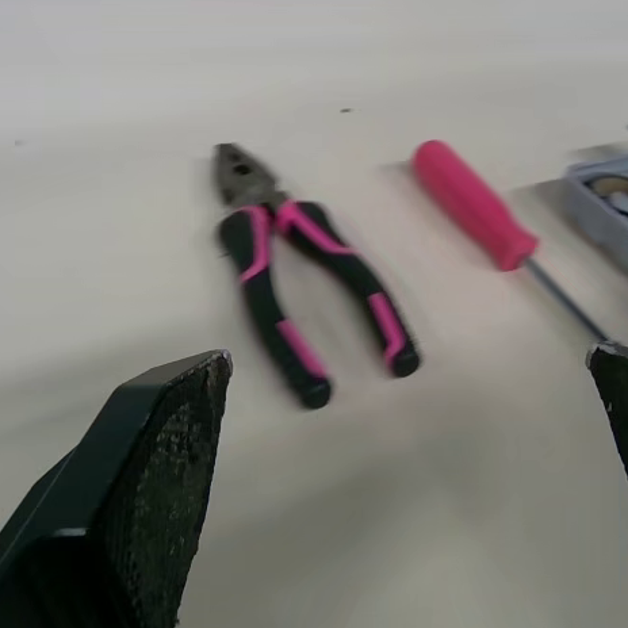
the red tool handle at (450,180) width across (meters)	0.022
